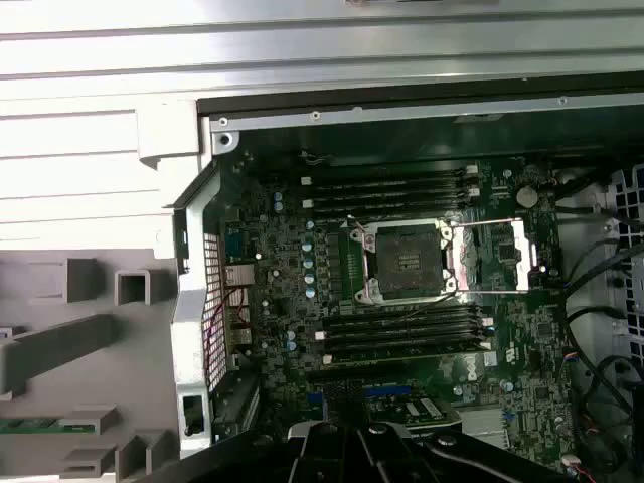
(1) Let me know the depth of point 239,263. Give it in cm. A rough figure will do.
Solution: 35 centimetres
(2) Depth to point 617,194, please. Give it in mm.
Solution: 376 millimetres
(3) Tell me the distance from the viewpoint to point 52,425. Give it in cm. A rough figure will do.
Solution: 35 centimetres
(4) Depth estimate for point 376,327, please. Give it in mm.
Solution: 360 millimetres
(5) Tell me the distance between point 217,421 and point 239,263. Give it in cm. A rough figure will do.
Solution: 13 centimetres
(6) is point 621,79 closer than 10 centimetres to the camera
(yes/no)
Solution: no
